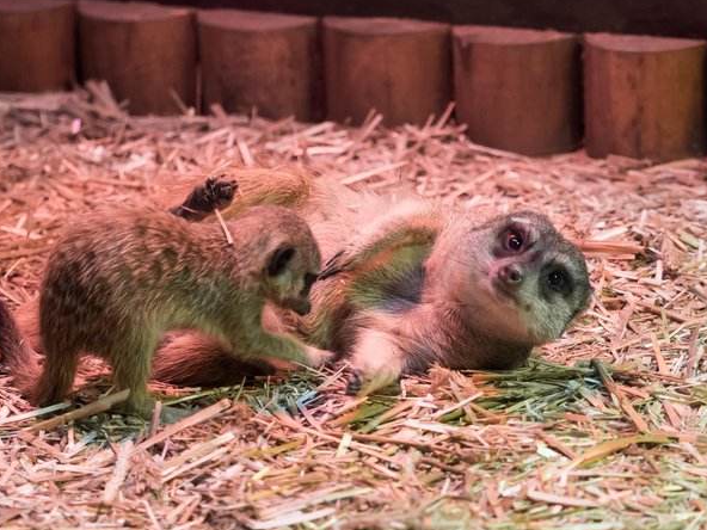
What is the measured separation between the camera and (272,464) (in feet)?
12.2

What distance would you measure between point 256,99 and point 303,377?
2.67m

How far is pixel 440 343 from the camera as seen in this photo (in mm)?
4472

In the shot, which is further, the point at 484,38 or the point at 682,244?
the point at 484,38

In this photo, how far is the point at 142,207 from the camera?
4049 mm

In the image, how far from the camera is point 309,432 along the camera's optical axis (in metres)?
3.90

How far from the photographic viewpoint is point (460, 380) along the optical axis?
428 centimetres

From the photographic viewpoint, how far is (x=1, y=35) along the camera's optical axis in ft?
22.0

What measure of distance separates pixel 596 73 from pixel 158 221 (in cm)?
295

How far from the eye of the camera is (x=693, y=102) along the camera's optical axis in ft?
20.0

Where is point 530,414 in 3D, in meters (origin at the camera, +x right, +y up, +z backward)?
(0.59, -0.50, -4.06)

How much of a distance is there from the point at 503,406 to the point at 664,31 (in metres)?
2.83

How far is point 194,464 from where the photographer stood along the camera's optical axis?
12.0 ft

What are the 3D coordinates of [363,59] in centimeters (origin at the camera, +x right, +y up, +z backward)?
(5, 109, -640)

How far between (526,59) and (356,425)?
2.82 m

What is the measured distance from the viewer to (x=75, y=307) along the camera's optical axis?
380cm

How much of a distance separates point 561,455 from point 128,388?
1385mm

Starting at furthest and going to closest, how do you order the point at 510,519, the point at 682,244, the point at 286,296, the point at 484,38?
the point at 484,38
the point at 682,244
the point at 286,296
the point at 510,519

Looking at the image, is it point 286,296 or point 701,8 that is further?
point 701,8

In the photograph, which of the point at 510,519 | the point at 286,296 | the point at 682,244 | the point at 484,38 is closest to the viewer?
the point at 510,519

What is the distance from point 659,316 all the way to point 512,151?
1.79 metres

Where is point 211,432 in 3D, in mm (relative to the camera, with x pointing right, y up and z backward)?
(-453, -537, -3886)

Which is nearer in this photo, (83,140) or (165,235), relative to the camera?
(165,235)
